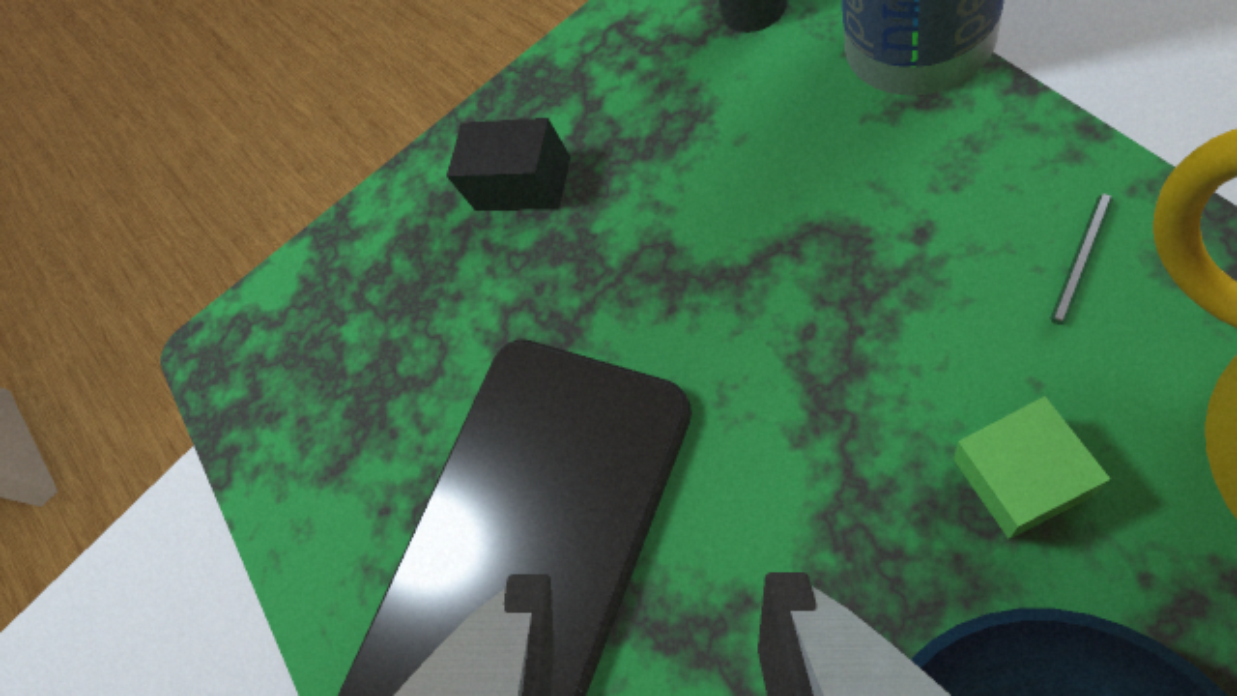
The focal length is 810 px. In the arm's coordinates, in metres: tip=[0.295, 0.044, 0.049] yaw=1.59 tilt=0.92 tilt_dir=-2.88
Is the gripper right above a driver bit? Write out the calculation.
Driver bit: pixel (1081, 260)
Spot straight below the gripper: (758, 654)
Gap right in the picture ≈ 0.108 m
Gap up in the picture ≈ 0.110 m
Picture right, in the arm's axes = (cos(yaw), sin(yaw)) = (cos(1.59), sin(1.59)) = (-0.019, 1.000)
Picture up, in the arm's axes = (-sin(yaw), cos(yaw)) = (-1.000, -0.019)
Move = gap right * picture right + gap up * picture up = 0.108 * (-0.019, 1.000) + 0.110 * (-1.000, -0.019) = (-0.112, 0.106) m
New position = tip + move = (0.295, 0.044) + (-0.112, 0.106) = (0.183, 0.150) m
Length of the move = sqrt((-0.112)^2 + 0.106^2) = 0.154 m
Lined up (within 0.02 m)? 0.154 >= 0.02, so no
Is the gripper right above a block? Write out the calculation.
Block: pixel (1029, 466)
Spot straight below the gripper: (758, 654)
Gap right in the picture ≈ 0.078 m
Gap up in the picture ≈ 0.044 m
Picture right, in the arm's axes = (cos(yaw), sin(yaw)) = (cos(1.59), sin(1.59)) = (-0.019, 1.000)
Picture up, in the arm's axes = (-sin(yaw), cos(yaw)) = (-1.000, -0.019)
Move = gap right * picture right + gap up * picture up = 0.078 * (-0.019, 1.000) + 0.044 * (-1.000, -0.019) = (-0.045, 0.077) m
New position = tip + move = (0.295, 0.044) + (-0.045, 0.077) = (0.250, 0.121) m
Length of the move = sqrt((-0.045)^2 + 0.077^2) = 0.089 m
Lined up (within 0.02 m)? 0.089 >= 0.02, so no
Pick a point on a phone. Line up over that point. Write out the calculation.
Phone: pixel (532, 503)
Spot straight below the gripper: (758, 654)
Gap right in the picture ≈ -0.069 m
Gap up in the picture ≈ 0.047 m
Picture right, in the arm's axes = (cos(yaw), sin(yaw)) = (cos(1.59), sin(1.59)) = (-0.019, 1.000)
Picture up, in the arm's axes = (-sin(yaw), cos(yaw)) = (-1.000, -0.019)
Move = gap right * picture right + gap up * picture up = -0.069 * (-0.019, 1.000) + 0.047 * (-1.000, -0.019) = (-0.046, -0.070) m
New position = tip + move = (0.295, 0.044) + (-0.046, -0.070) = (0.249, -0.026) m
Length of the move = sqrt((-0.046)^2 + (-0.070)^2) = 0.084 m
Lined up before the move (within 0.02 m)? 0.084 >= 0.02, so no
